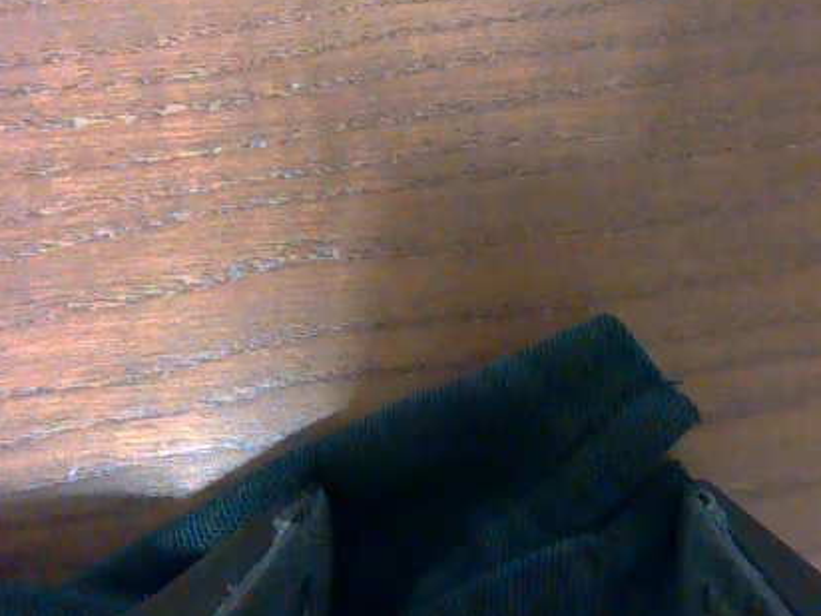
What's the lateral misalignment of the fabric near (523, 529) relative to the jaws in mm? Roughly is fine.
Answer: 3mm to the right
